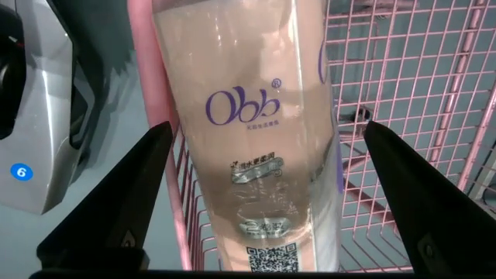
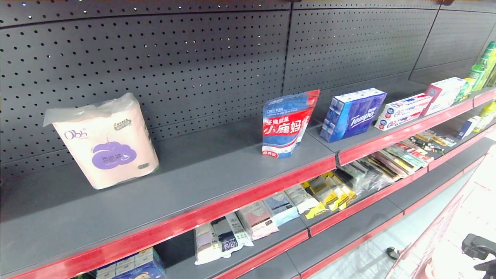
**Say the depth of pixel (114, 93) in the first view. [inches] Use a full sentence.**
Pixel (114, 93) in the first view has a depth from the camera of 20.4 inches.

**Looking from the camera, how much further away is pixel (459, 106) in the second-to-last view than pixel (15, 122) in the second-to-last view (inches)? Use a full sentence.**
Behind pixel (15, 122) in the second-to-last view, at a greater camera distance, sits pixel (459, 106) in the second-to-last view, by 4.7 inches.

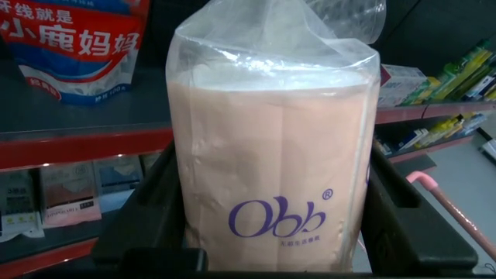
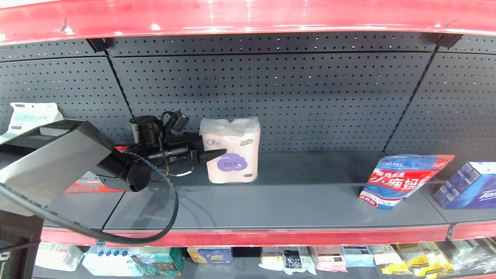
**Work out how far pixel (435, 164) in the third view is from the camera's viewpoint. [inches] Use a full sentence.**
Pixel (435, 164) in the third view is at a depth of 73.2 inches.

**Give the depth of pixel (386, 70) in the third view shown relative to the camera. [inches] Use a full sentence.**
As far as I can tell, pixel (386, 70) in the third view shown is 22.6 inches from the camera.

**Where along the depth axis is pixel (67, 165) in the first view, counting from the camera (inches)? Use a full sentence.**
In camera coordinates, pixel (67, 165) in the first view has a depth of 20.4 inches.

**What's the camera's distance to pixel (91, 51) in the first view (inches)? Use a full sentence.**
Pixel (91, 51) in the first view appears at a camera distance of 18.9 inches.

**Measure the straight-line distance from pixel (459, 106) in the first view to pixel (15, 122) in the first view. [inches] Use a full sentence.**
A straight line from pixel (459, 106) in the first view to pixel (15, 122) in the first view would be 35.1 inches long.

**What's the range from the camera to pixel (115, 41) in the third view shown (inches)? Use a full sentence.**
The picture puts pixel (115, 41) in the third view shown at a depth of 12.0 inches.

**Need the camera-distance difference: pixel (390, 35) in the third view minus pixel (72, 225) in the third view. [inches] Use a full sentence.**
The difference in camera distance, pixel (390, 35) in the third view minus pixel (72, 225) in the third view, is 14.8 inches.

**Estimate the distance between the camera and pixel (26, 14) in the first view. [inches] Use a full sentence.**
Pixel (26, 14) in the first view is at a depth of 14.8 inches.

